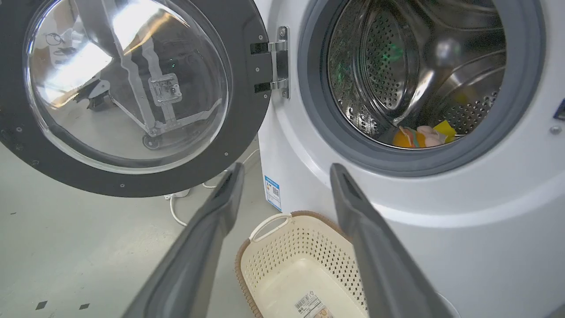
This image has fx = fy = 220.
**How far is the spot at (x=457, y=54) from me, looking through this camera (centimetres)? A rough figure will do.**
52 cm

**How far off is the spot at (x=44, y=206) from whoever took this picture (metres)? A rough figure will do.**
0.82 m

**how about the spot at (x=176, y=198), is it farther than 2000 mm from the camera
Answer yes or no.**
no

